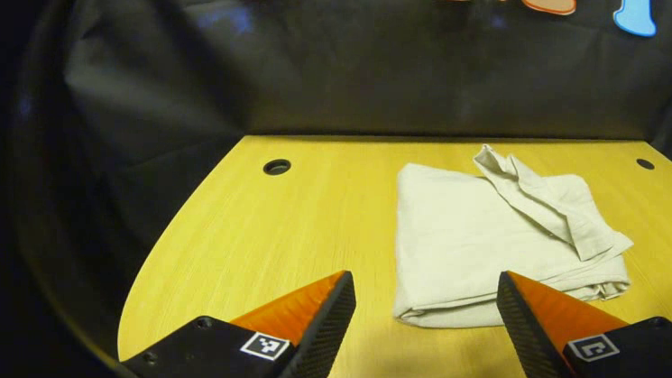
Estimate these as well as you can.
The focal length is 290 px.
- Relative to the camera, is the pale trousers at [500, 240] nearer than the wooden table at [288, 240]?
- Yes
- what depth is point [344, 97] at
- 20.5 inches
- Which one is more in the foreground, point [207, 103] or point [241, 210]?
- Point [241, 210]
- How far into the scene is point [502, 303], counting from the camera?
- 4.8 inches
- Next: point [495, 28] or point [234, 178], which is closer to the camera?
- Point [495, 28]
- Point [474, 154] — depth?
- 20.3 inches
